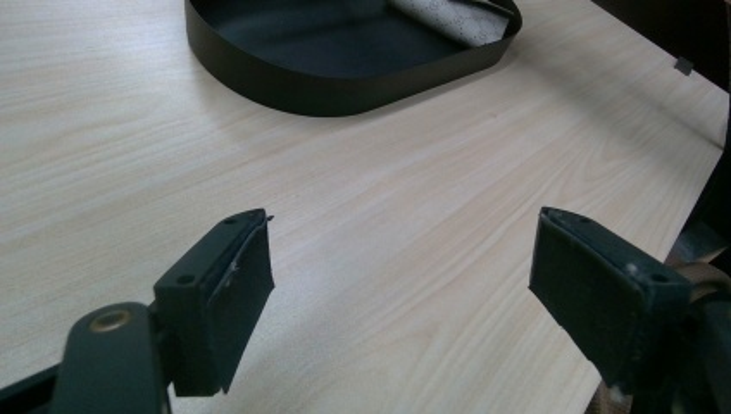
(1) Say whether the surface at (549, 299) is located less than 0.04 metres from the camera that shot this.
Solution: Nope.
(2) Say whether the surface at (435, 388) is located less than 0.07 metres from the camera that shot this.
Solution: Nope.
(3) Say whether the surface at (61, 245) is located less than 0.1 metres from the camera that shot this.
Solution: Nope.
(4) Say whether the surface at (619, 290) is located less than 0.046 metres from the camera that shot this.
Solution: Nope.
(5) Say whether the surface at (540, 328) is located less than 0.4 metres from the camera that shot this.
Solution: Yep.
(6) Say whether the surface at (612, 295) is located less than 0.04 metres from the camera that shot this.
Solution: Nope.
